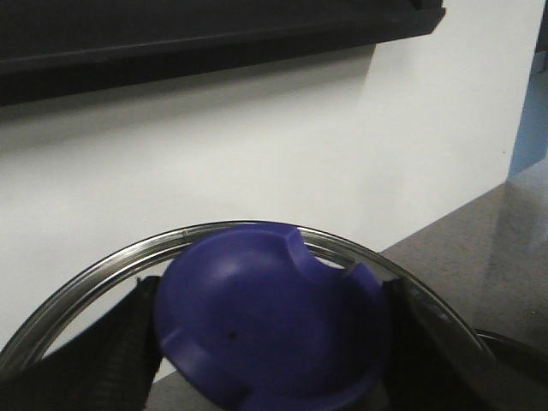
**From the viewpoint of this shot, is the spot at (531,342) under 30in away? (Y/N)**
Y.

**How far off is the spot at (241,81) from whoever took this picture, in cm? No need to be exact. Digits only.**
37

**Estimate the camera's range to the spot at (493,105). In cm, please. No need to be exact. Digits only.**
66

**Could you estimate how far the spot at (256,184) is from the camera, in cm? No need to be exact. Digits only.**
41

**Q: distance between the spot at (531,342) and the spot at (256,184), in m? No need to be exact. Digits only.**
0.34

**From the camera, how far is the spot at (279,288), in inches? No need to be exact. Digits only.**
5

